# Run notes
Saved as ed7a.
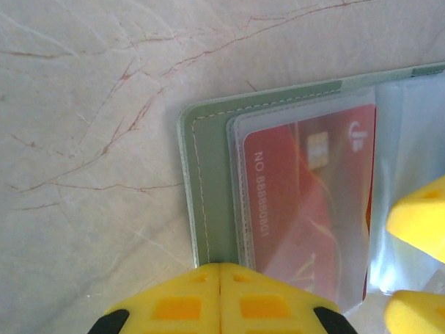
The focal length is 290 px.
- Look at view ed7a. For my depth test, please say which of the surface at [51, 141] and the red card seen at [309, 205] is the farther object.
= red card seen at [309, 205]
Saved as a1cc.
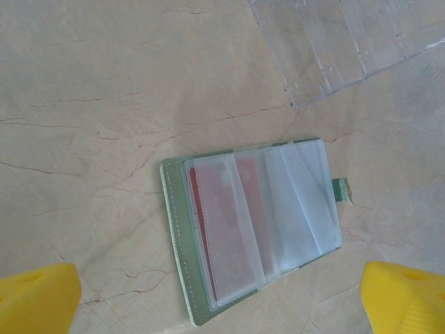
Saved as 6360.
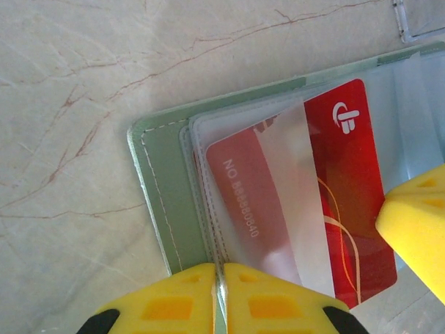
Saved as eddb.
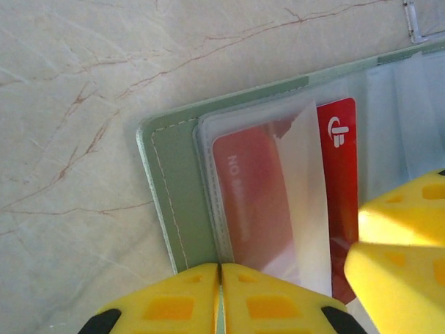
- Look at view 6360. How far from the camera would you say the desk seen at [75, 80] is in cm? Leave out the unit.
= 6.8
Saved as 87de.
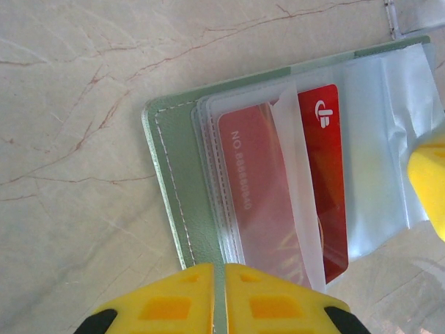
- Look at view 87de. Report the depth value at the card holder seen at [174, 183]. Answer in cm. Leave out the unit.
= 9.0
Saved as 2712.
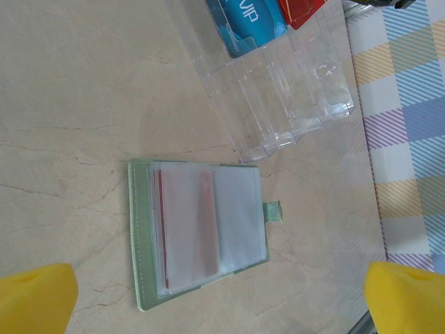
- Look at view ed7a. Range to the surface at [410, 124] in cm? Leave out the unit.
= 11.3
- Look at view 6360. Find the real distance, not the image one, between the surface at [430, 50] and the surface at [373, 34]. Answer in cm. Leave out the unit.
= 4.2
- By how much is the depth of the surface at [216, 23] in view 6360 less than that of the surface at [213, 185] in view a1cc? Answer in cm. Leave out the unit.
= 10.5
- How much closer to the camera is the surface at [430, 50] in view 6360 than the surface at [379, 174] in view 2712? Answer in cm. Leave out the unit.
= 59.0
